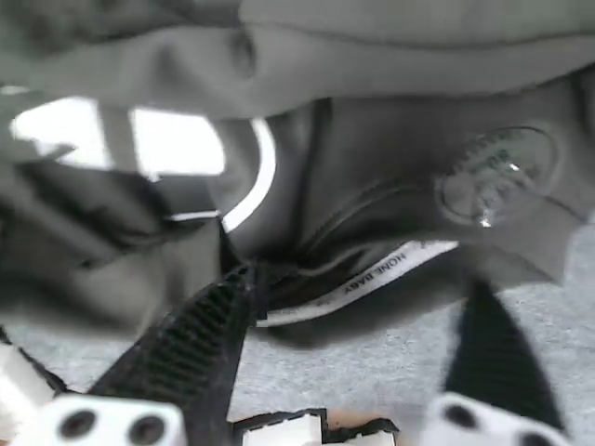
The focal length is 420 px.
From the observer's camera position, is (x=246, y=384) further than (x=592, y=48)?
Yes

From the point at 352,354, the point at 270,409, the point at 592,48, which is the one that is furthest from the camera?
the point at 270,409

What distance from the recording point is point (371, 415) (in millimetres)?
265

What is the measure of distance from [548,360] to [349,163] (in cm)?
17.3

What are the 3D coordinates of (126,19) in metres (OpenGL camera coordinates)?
(-0.043, 0.052, -0.111)

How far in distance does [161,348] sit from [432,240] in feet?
0.31

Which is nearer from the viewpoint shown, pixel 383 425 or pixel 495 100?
pixel 495 100

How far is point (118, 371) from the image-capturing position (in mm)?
84

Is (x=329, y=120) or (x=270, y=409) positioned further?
(x=270, y=409)

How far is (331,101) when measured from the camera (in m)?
0.12

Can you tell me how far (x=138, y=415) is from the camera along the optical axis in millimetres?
73

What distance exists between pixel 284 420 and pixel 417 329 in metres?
0.12

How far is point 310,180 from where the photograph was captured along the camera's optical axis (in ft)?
0.45

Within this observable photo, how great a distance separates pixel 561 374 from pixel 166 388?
0.23 meters

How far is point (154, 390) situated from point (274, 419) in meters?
0.21

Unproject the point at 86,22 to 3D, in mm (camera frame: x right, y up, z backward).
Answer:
(-54, 51, -111)

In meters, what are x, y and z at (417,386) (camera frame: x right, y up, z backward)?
(0.071, -0.095, -0.240)

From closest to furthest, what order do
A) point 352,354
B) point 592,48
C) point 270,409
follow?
point 592,48 < point 352,354 < point 270,409

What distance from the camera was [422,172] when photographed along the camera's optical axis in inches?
5.30

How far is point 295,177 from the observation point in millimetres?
133

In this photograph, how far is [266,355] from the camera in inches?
8.60

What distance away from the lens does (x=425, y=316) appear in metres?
0.20

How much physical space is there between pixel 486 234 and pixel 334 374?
4.99 inches
